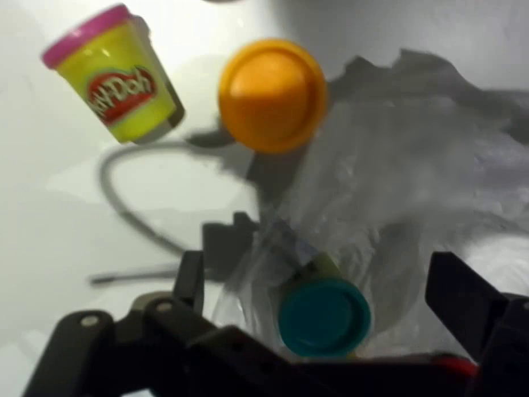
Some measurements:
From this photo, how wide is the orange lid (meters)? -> 0.050
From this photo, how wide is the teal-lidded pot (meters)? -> 0.050
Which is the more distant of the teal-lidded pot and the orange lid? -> teal-lidded pot
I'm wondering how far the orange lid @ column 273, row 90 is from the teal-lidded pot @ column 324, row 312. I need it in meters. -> 0.122
